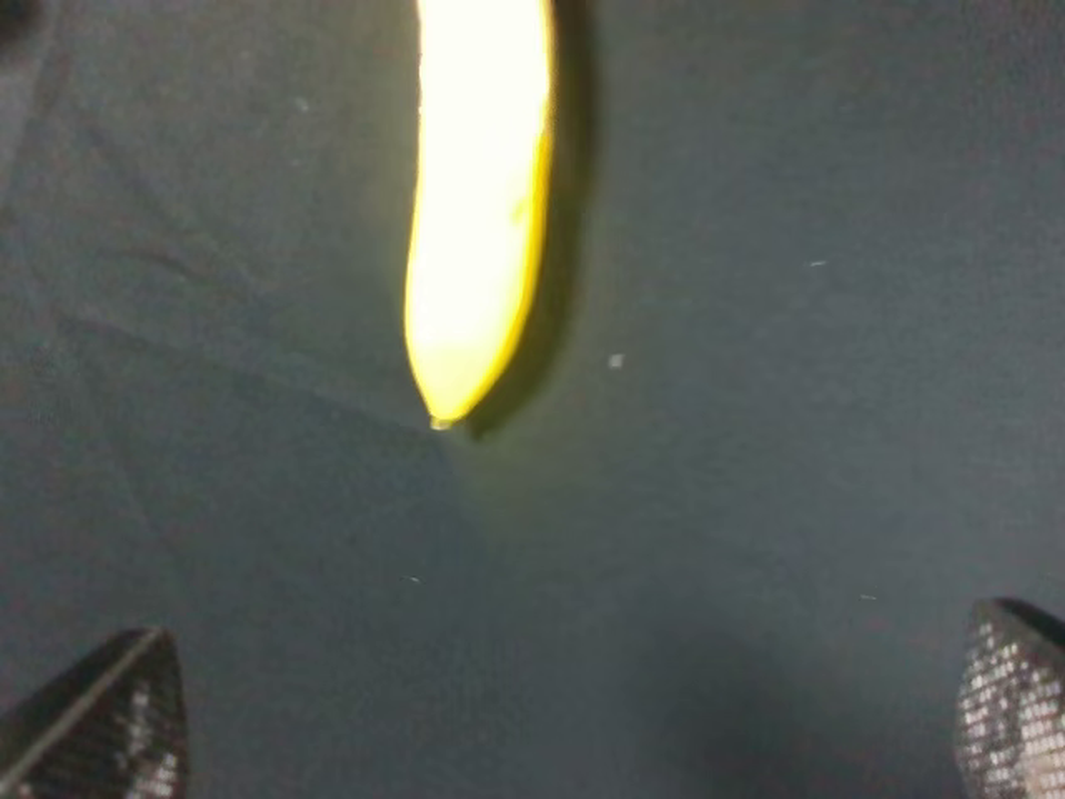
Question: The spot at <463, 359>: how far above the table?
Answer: About 1.3 inches

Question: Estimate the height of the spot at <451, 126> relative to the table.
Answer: About 1.6 inches

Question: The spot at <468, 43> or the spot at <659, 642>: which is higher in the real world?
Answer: The spot at <468, 43>

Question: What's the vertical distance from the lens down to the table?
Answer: About 11.7 inches

